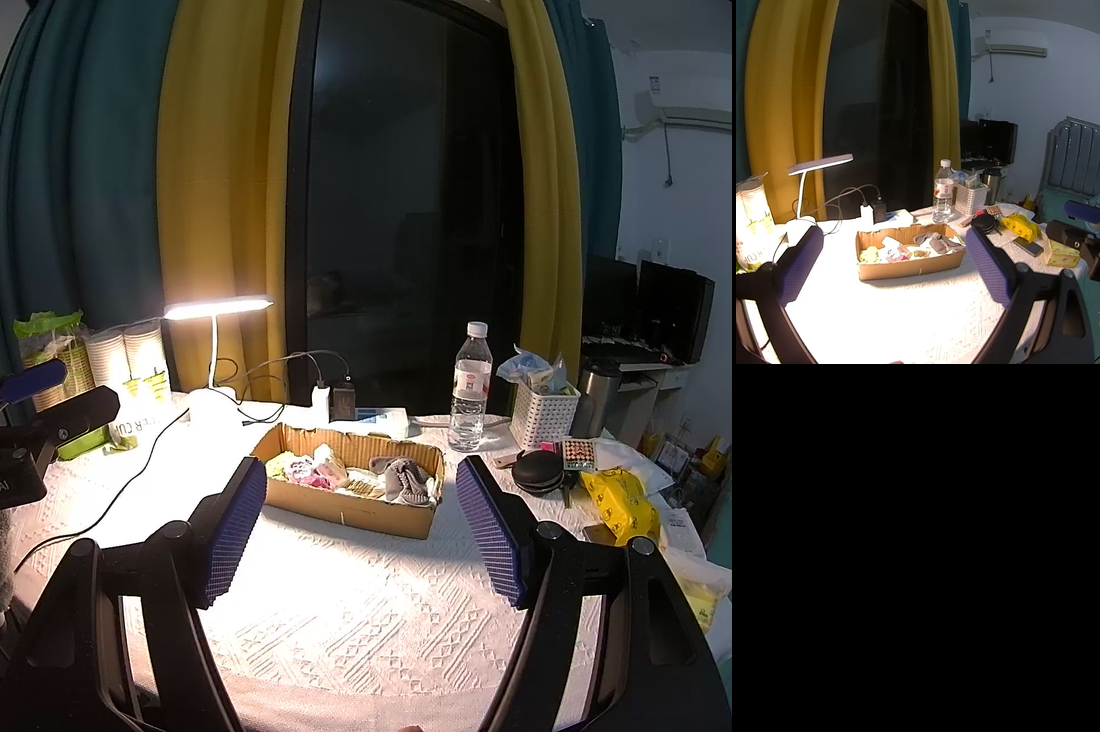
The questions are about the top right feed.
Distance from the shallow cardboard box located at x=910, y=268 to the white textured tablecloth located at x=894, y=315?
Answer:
4.7 inches
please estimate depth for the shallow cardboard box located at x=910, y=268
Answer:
15.4 inches
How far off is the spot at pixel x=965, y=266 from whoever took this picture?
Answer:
17.9 inches
